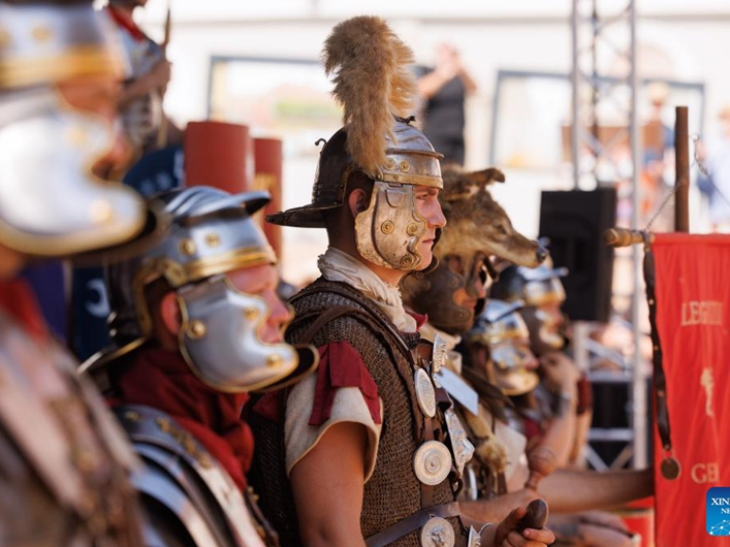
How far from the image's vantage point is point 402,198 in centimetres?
689

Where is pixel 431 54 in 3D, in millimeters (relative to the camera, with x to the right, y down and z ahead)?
(752, -2498, 27753)

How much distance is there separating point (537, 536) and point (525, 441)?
257 cm

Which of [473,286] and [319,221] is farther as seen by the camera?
[473,286]

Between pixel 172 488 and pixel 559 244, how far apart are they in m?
10.6

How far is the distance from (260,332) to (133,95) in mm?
1659

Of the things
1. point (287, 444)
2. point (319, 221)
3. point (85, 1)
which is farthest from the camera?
point (319, 221)

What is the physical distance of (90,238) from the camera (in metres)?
3.48

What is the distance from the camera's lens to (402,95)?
24.0ft

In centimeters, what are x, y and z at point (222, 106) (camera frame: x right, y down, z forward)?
(-168, -197, 2876)

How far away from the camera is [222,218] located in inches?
189

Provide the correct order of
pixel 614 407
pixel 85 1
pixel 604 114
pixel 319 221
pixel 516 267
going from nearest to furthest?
pixel 85 1
pixel 319 221
pixel 516 267
pixel 614 407
pixel 604 114

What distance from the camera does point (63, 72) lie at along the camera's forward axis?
11.5ft

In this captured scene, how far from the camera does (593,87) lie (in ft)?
54.7

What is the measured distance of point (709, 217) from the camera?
2426 cm

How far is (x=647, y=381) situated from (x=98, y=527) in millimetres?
14257

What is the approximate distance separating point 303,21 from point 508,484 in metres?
20.8

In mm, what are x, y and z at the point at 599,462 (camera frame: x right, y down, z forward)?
(1717, 1388, 17865)

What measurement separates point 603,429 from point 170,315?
45.0ft

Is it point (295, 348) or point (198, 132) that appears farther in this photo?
point (198, 132)

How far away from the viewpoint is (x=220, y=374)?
15.1 feet

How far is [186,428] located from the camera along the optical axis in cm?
464
